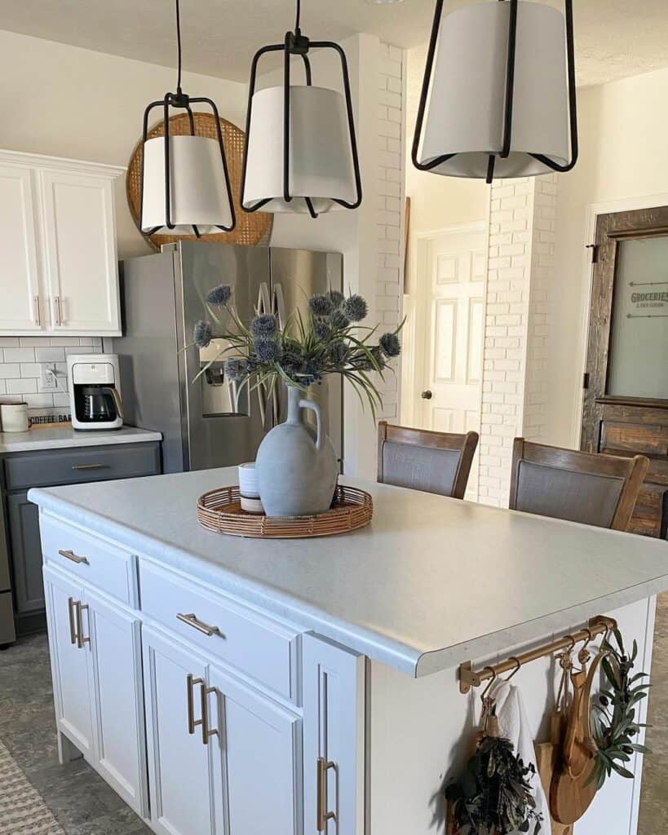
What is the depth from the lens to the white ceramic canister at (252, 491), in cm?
177.7
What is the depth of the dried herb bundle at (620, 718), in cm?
146.8
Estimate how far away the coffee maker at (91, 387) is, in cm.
352.5
